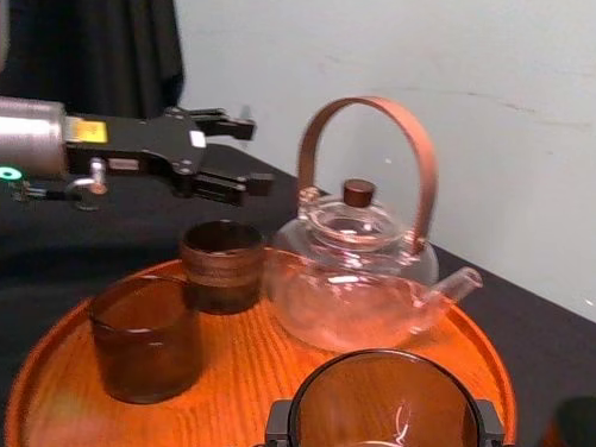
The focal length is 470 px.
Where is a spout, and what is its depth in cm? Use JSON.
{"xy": [453, 287], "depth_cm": 34.4}
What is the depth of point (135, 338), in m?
0.282
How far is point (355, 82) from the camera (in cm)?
63.8
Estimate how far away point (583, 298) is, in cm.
48.2
